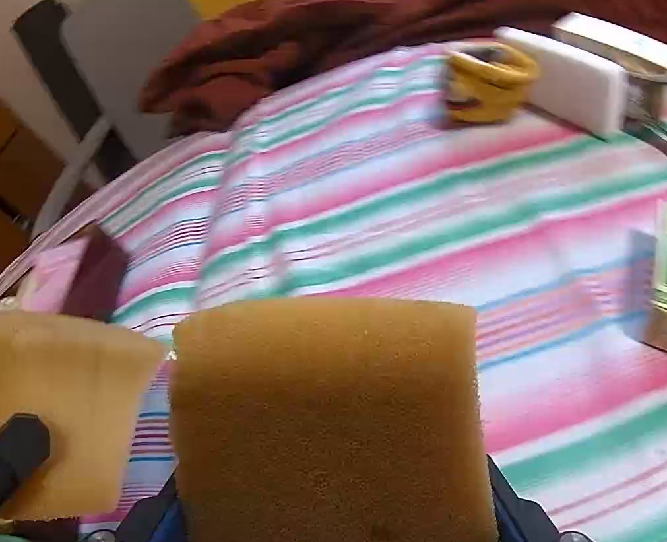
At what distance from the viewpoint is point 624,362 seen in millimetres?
151

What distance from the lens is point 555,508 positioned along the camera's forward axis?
5.03 inches

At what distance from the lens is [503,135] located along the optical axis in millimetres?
264

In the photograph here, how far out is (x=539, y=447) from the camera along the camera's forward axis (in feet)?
0.480

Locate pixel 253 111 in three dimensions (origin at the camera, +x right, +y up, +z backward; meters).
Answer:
(-0.091, 0.186, -0.438)

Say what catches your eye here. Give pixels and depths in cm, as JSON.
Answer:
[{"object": "striped table", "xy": [635, 448], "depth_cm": 12.7}]

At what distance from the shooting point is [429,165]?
0.892 feet

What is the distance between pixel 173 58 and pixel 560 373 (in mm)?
501

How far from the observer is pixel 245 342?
0.290 ft

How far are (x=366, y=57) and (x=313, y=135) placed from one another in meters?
0.161

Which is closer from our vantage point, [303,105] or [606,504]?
[606,504]

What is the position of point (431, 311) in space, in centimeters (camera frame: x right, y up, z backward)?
(2.1, -0.9, -8.6)

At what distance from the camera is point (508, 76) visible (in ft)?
0.766

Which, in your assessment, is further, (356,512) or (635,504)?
(635,504)

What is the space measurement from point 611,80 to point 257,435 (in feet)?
0.921

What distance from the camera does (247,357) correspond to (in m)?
0.087

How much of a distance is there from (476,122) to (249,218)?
19.0 centimetres

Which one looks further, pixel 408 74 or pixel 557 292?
pixel 408 74
